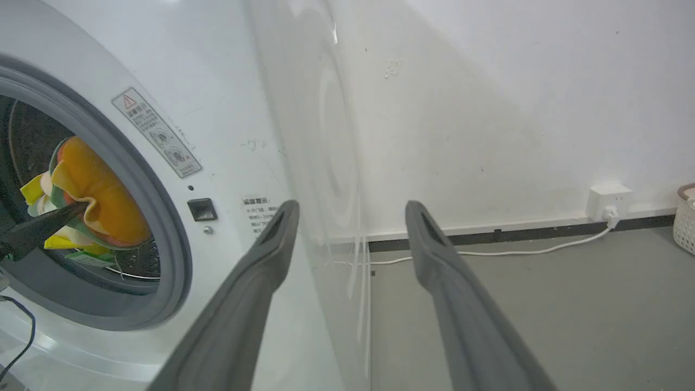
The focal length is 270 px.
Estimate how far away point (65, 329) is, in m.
0.383
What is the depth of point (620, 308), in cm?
57.7
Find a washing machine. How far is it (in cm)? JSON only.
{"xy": [194, 86], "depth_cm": 18.4}
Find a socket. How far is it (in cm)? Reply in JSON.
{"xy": [609, 193], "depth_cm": 73.1}
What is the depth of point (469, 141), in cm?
67.9
